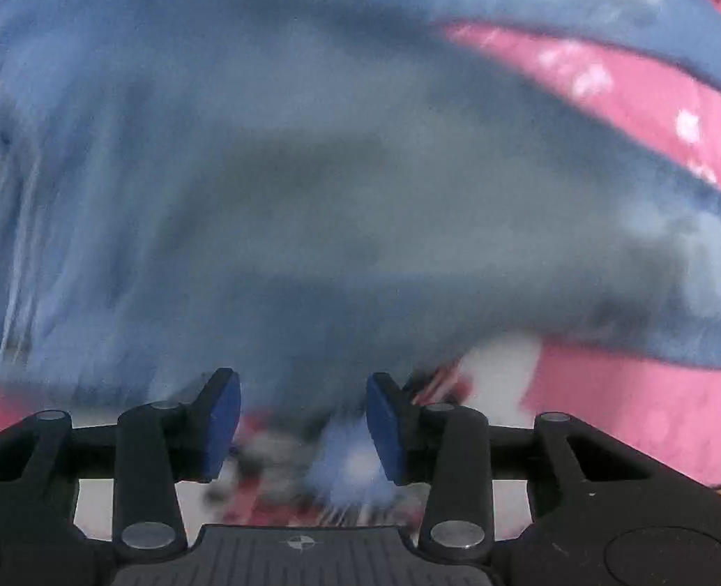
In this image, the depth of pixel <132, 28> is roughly 6.6 inches.
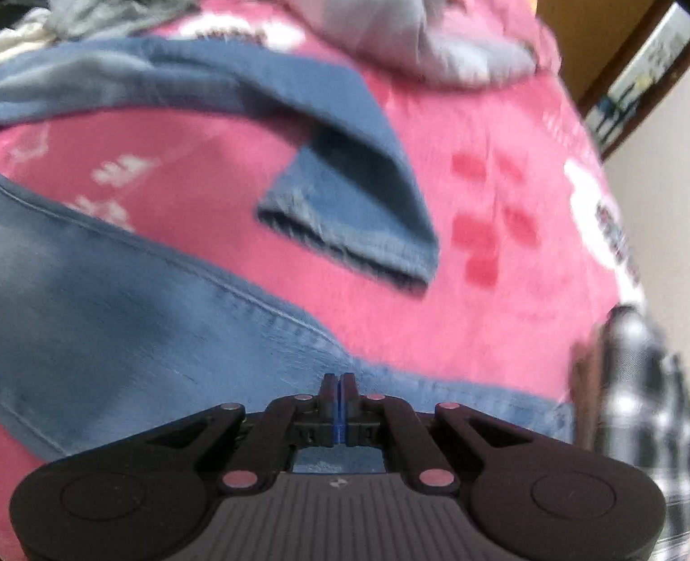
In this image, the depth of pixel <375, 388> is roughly 6.9 inches.
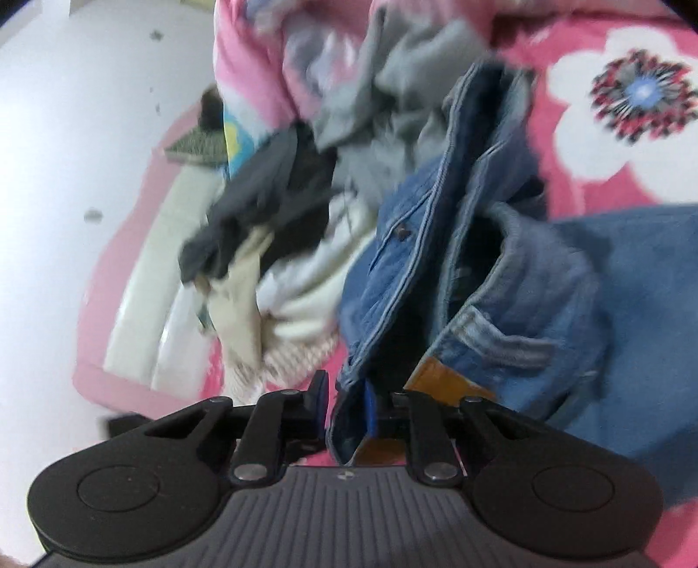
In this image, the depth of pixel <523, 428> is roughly 2.7 inches.
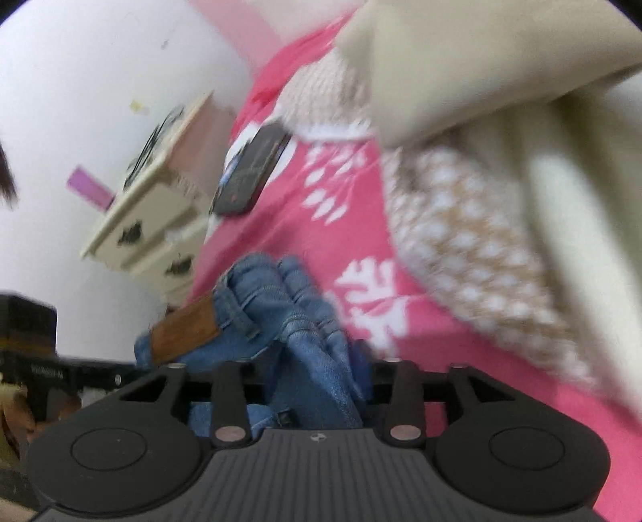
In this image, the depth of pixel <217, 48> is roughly 24.5 inches.
